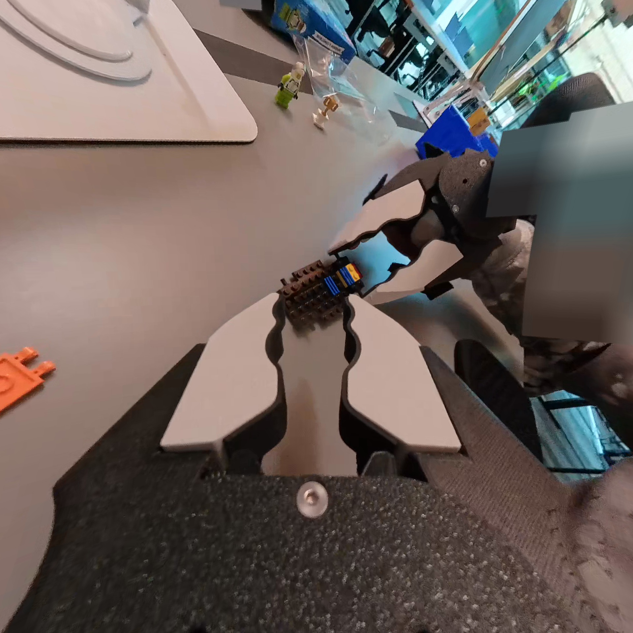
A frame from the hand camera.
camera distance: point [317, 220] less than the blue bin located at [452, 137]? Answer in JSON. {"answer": true}
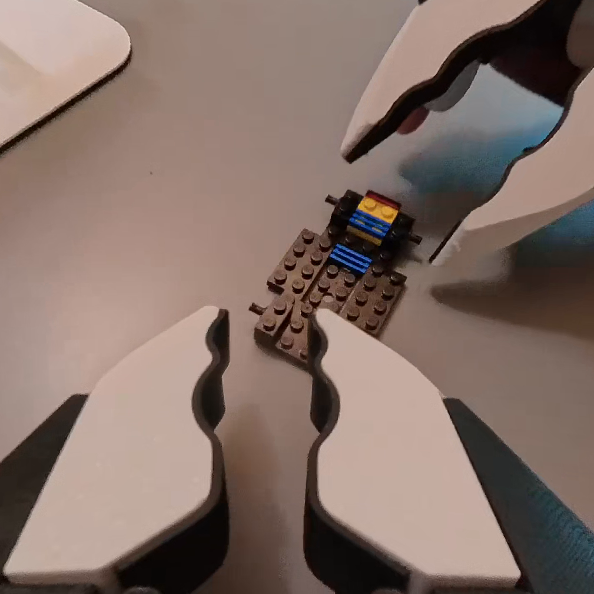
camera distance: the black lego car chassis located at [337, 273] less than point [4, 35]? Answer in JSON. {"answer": true}
